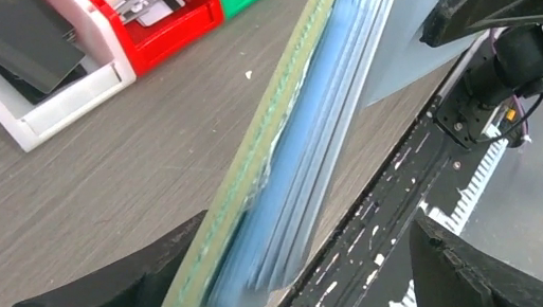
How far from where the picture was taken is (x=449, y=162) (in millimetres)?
590

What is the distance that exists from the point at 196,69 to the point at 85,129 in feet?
0.436

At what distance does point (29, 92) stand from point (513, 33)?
1.757 feet

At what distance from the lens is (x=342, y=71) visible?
0.295ft

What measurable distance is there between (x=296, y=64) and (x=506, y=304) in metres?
0.055

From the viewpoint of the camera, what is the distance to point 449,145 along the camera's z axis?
1.963ft

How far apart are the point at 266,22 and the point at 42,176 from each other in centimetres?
30.1

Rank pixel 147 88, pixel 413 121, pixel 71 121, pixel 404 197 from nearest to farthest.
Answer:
pixel 71 121 < pixel 147 88 < pixel 404 197 < pixel 413 121

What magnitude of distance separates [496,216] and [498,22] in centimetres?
51.7

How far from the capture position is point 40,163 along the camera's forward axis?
17.61 inches

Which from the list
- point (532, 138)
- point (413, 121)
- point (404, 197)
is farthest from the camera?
point (532, 138)

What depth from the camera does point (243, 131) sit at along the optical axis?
20.39 inches

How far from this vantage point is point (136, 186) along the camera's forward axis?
0.465m

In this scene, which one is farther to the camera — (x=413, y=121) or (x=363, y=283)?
(x=413, y=121)

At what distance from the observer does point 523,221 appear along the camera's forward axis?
0.599 meters

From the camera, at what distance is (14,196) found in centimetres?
43.3

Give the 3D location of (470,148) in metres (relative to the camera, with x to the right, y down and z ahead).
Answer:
(0.275, -0.007, 0.606)

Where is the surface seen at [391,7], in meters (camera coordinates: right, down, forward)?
(0.026, -0.031, 0.097)

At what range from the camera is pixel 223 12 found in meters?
0.515

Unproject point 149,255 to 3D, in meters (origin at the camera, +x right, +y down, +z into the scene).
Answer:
(-0.027, 0.023, 0.106)

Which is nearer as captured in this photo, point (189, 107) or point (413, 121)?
point (189, 107)

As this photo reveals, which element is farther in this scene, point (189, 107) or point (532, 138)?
point (532, 138)

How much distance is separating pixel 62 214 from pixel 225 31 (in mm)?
266
